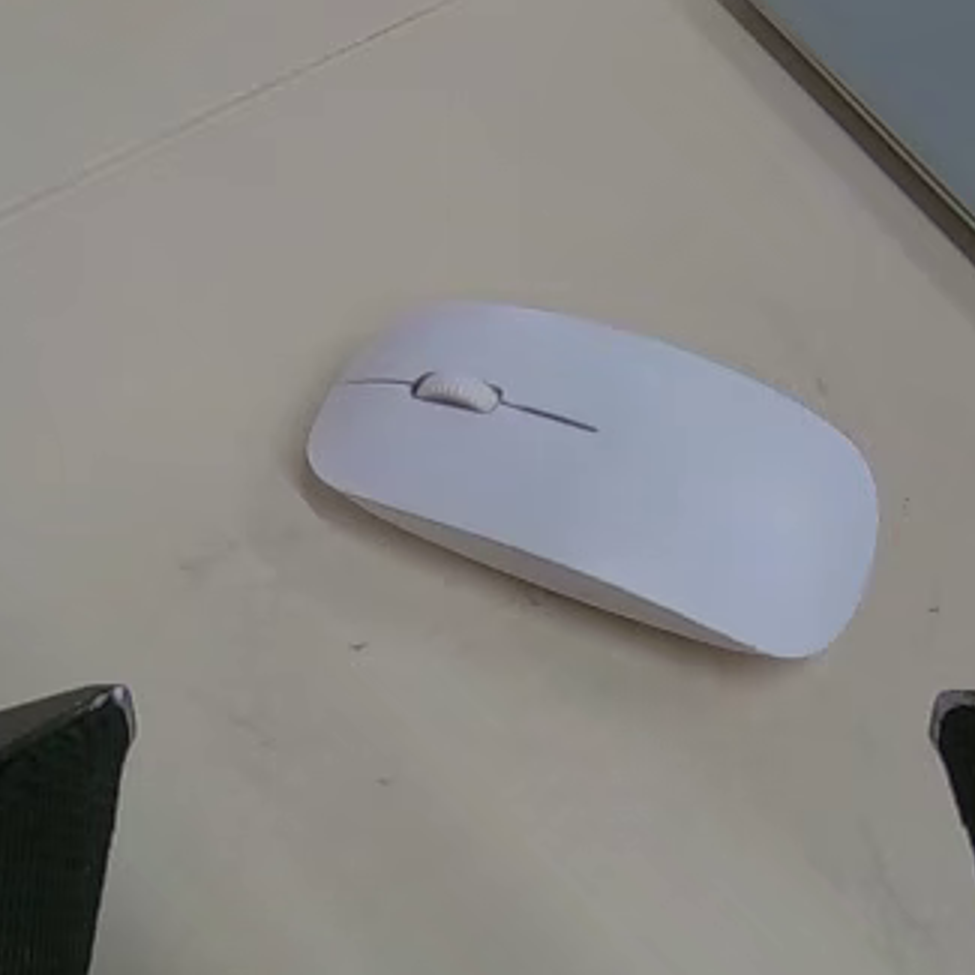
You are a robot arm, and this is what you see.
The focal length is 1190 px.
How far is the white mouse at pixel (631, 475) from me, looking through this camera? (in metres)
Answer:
0.22 metres.
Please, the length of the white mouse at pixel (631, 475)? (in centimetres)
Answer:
11 centimetres.
